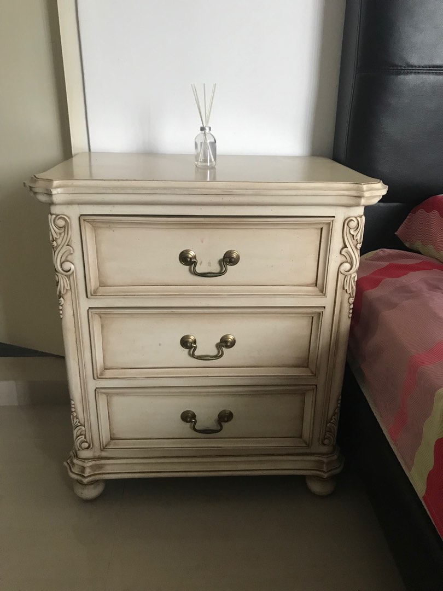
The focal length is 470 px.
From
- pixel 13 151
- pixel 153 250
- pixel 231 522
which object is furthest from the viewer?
pixel 13 151

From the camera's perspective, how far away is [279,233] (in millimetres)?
898

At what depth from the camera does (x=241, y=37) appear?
116cm

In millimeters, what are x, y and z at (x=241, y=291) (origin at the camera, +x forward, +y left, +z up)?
(926, -39, 8)

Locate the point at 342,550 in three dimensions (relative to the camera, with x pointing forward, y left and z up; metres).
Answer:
(1.00, -0.26, -0.54)

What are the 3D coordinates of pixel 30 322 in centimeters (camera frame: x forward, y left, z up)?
(147, 60, -8)

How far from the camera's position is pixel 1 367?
4.82 ft

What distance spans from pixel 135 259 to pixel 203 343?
22cm

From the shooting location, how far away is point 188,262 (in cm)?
90

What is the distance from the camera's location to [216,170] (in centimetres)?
98

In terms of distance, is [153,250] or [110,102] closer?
[153,250]

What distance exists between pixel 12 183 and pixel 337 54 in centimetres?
94

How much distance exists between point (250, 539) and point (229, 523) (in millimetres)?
60

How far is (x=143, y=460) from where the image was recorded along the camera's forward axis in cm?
105

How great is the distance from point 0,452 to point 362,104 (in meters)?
1.29

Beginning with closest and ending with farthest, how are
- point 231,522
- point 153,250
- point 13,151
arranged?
point 153,250, point 231,522, point 13,151

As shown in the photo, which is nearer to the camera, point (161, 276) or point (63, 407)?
point (161, 276)

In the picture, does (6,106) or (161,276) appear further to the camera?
(6,106)

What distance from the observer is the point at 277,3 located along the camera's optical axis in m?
1.14

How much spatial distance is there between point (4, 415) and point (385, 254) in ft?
3.89

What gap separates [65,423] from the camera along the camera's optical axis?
138 centimetres

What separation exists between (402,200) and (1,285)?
1.18 meters

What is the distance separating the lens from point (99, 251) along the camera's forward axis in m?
0.89
